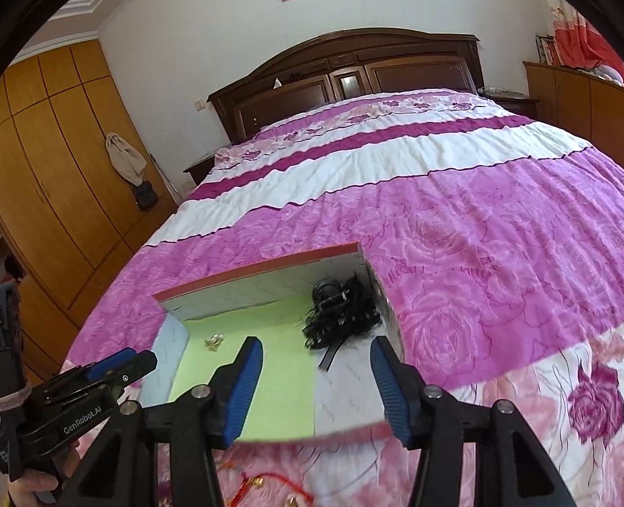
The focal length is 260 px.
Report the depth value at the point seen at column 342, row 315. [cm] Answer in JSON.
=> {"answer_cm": 23.7}
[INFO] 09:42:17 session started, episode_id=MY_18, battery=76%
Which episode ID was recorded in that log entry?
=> MY_18
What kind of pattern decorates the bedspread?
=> Roses and wide stripes
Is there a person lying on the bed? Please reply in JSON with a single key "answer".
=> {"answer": "no"}
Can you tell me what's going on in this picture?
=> Black gripper jaws with blue pads are held near an open box containing a bundle of black cord and a small gold-coloured item, in a bedroom with a large pink and white bed.
